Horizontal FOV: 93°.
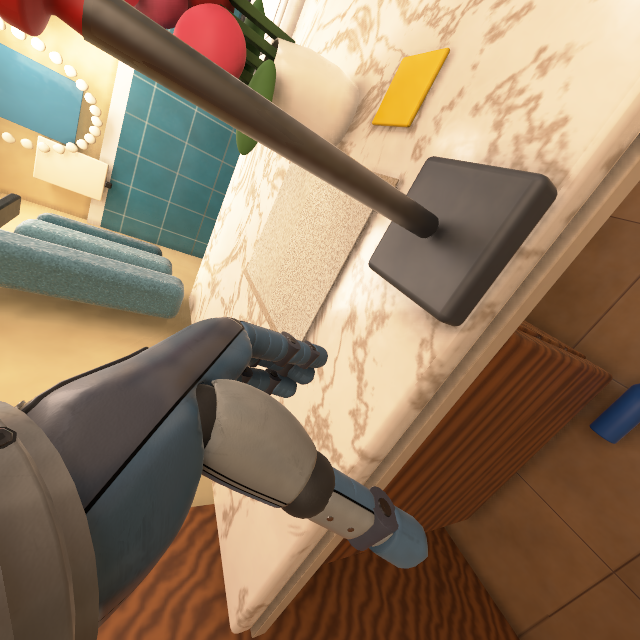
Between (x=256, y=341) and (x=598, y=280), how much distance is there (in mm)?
1234

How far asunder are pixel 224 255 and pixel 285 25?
84.4cm

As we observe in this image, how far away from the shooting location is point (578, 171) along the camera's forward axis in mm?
278

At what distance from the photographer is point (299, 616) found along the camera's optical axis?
2.330 ft

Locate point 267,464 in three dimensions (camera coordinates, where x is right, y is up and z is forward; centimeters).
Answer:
(-1.3, -3.7, 7.6)

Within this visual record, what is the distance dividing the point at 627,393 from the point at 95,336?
1.837 metres

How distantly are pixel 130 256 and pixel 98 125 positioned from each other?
1.106 meters

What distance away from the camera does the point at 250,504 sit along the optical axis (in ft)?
2.057

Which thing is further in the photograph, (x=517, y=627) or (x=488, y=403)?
(x=517, y=627)

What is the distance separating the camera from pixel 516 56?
34.9cm

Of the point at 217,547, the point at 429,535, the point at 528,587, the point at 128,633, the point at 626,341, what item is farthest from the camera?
the point at 429,535

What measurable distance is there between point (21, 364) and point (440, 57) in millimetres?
1406

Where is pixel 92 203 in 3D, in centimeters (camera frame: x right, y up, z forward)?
(-160.6, 82.2, 211.5)

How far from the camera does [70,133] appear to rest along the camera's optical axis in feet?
6.129

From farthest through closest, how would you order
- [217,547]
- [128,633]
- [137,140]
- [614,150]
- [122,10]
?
[137,140] → [217,547] → [128,633] → [614,150] → [122,10]

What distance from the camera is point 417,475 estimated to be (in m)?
0.656

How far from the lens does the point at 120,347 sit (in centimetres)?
127.5

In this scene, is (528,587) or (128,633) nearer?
(128,633)

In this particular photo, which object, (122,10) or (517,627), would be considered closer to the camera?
(122,10)

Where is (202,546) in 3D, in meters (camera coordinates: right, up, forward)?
(-0.290, -0.559, 0.739)

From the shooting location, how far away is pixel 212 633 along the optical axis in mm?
618

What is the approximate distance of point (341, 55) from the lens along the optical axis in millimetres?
726

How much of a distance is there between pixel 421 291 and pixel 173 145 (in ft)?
8.006
